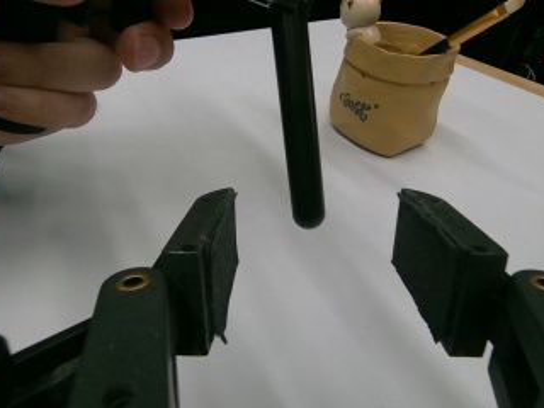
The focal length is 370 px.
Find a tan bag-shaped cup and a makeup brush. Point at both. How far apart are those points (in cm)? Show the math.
Tan bag-shaped cup: pixel (390, 87), depth ≈ 24.8 cm
Makeup brush: pixel (466, 33), depth ≈ 21.8 cm
Gap across the image ≈ 4.4 cm
Depth gap = 24.8 − 21.8 = 3.0 cm
Total distance = √(gap across the image² + depth gap²) = √(4.4² + 3.0²) = 5.3 cm
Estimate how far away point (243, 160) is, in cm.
26.7
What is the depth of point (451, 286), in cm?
7.8
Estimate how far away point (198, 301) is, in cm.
7.4
